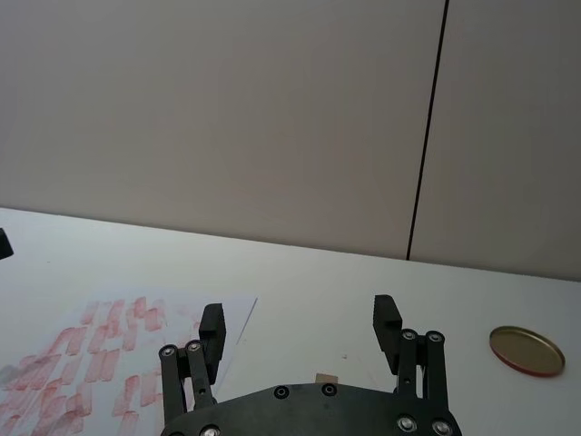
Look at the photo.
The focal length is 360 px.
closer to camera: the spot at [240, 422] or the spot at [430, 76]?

The spot at [240, 422]

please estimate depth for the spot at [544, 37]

Approx. 38.8 cm

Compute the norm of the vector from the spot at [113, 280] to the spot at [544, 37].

Approx. 60.0 cm

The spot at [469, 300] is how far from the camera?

Approx. 44.8 cm

